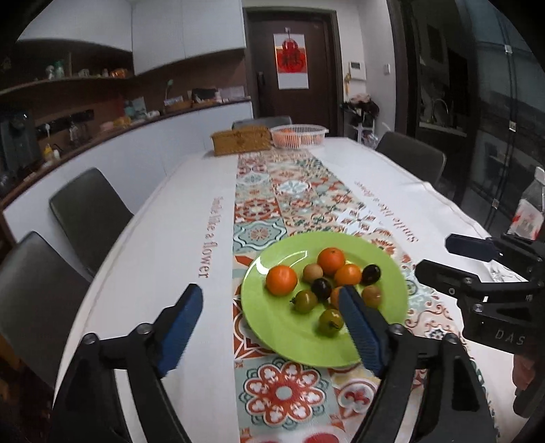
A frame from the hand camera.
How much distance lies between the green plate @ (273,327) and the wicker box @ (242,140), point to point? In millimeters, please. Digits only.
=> 820
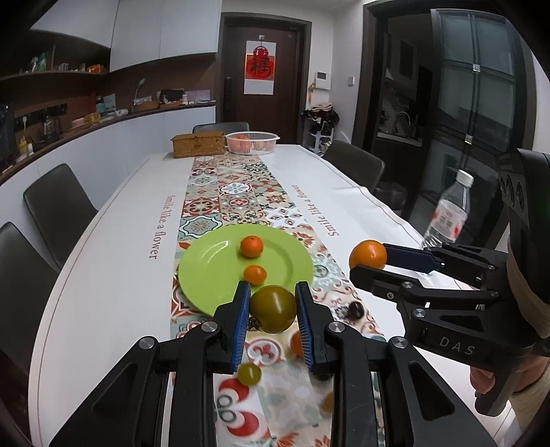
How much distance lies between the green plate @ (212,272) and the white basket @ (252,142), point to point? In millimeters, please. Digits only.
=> 735
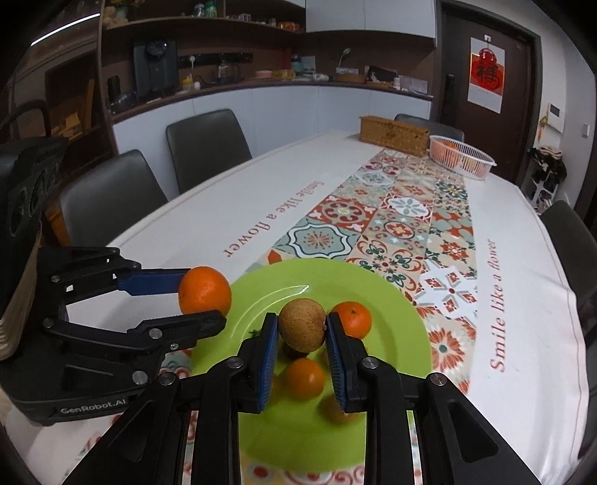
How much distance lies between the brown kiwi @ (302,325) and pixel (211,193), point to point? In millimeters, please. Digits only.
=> 436
